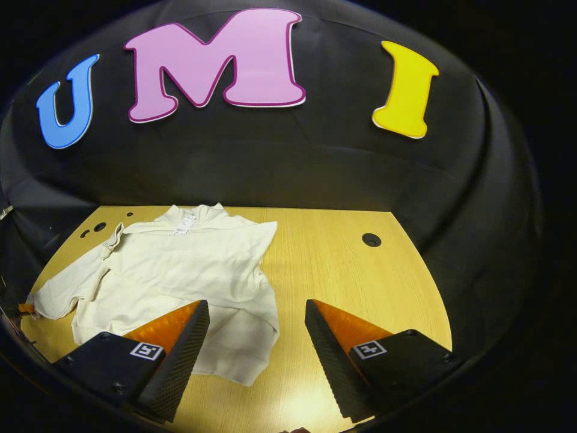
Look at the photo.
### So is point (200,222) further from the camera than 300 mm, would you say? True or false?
true

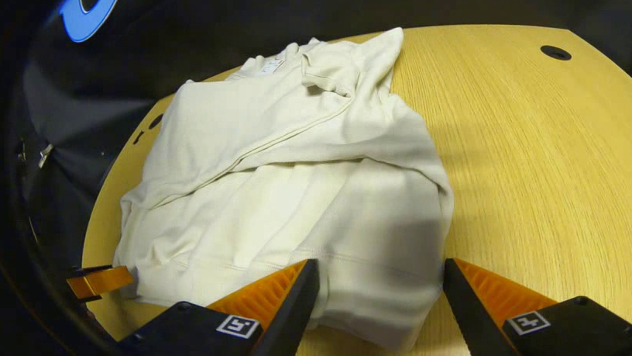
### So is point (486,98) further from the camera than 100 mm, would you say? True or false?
true

